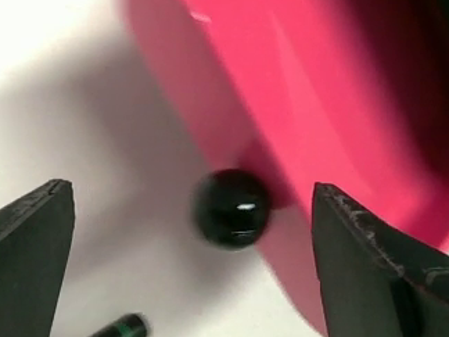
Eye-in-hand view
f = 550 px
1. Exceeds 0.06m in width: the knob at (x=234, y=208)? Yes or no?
No
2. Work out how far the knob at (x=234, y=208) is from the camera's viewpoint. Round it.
8in
